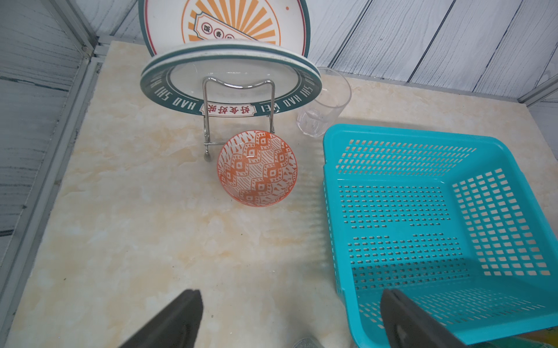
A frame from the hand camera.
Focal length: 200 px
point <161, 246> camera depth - 27 cm
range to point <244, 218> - 31 cm
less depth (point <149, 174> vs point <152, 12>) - Point <152, 12>
